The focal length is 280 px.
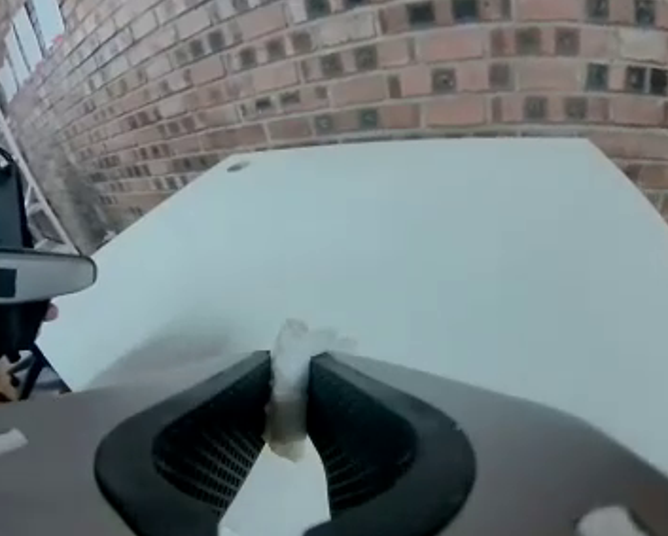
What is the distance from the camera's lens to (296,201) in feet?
1.360

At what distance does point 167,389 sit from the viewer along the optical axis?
0.236 feet

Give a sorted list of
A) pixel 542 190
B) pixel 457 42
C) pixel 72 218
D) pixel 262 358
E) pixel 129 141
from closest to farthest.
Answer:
pixel 262 358 < pixel 542 190 < pixel 457 42 < pixel 129 141 < pixel 72 218

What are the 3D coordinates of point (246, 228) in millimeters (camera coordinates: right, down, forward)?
(-120, -54, 380)

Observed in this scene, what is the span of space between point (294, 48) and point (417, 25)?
24.7 cm

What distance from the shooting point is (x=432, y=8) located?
1.177 ft

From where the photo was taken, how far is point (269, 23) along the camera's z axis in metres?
0.438

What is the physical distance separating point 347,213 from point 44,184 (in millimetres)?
2308

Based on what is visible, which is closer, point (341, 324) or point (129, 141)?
point (341, 324)

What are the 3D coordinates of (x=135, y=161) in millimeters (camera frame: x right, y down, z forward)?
(-736, -375, 849)

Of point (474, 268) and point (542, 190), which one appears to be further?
point (542, 190)

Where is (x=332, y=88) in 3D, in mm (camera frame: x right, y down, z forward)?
(6, -363, 509)

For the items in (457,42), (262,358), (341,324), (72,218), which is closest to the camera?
(262,358)

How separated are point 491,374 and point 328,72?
560 millimetres

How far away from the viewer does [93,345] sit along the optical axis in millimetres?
246

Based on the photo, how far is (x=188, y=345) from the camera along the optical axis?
0.793 ft

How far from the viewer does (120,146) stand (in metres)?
0.823

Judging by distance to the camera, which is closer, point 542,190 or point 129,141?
point 542,190

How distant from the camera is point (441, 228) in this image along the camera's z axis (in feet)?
1.024

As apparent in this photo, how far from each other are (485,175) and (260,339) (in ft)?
1.205

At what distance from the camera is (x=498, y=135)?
0.480 m

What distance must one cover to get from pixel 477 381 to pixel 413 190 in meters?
0.266

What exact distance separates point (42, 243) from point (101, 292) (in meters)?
2.961
